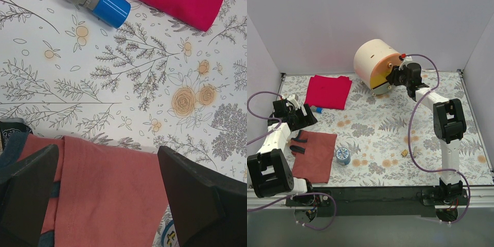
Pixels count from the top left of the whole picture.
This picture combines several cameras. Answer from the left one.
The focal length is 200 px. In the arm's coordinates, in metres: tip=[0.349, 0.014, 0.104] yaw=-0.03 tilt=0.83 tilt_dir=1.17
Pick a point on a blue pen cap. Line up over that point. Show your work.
Blue pen cap: pixel (110, 10)
Going straight down, the gripper lands at: (80, 132)
Error right in the image ≈ 0.023 m
Error up in the image ≈ 0.124 m
Image right, in the arm's axes = (cos(yaw), sin(yaw)) = (cos(-0.03), sin(-0.03)) = (1.000, -0.030)
Image up, in the arm's axes = (-sin(yaw), cos(yaw)) = (0.030, 1.000)
Move = error right × image right + error up × image up = 0.023 × (1.000, -0.030) + 0.124 × (0.030, 1.000) = (0.027, 0.123) m
Target = tip + move = (0.349, 0.014) + (0.027, 0.123) = (0.376, 0.137) m
Length of the move = √(0.027² + 0.123²) = 0.126 m
Lined up before the move (within 0.02 m)? 0.126 ≥ 0.02, so no
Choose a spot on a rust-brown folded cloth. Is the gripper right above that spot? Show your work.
Rust-brown folded cloth: pixel (108, 190)
Going straight down, the gripper lands at: (80, 132)
Error right in the image ≈ 0.026 m
Error up in the image ≈ -0.064 m
Image right, in the arm's axes = (cos(yaw), sin(yaw)) = (cos(-0.03), sin(-0.03)) = (1.000, -0.030)
Image up, in the arm's axes = (-sin(yaw), cos(yaw)) = (0.030, 1.000)
Move = error right × image right + error up × image up = 0.026 × (1.000, -0.030) + (-0.064) × (0.030, 1.000) = (0.024, -0.065) m
Target = tip + move = (0.349, 0.014) + (0.024, -0.065) = (0.373, -0.051) m
Length of the move = √(0.024² + (-0.065)²) = 0.069 m
Lined up (within 0.02 m)? 0.069 ≥ 0.02, so no
